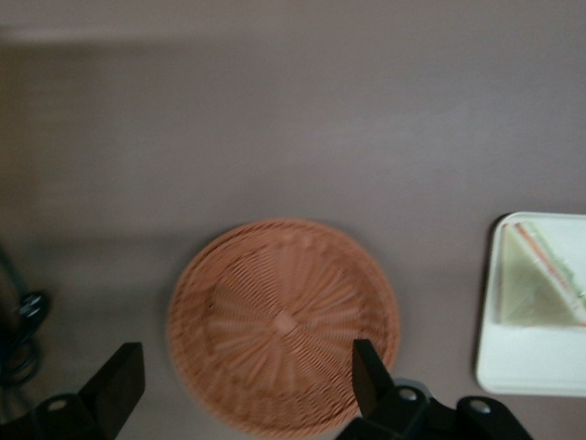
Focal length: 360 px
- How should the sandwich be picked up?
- Gently, without squashing it.
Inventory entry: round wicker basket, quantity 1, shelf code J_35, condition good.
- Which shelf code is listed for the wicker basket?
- Shelf code J_35
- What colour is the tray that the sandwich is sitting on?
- The tray under the sandwich is white.
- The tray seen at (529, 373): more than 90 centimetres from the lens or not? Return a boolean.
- false
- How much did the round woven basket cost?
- I can't tell its price from the photo.
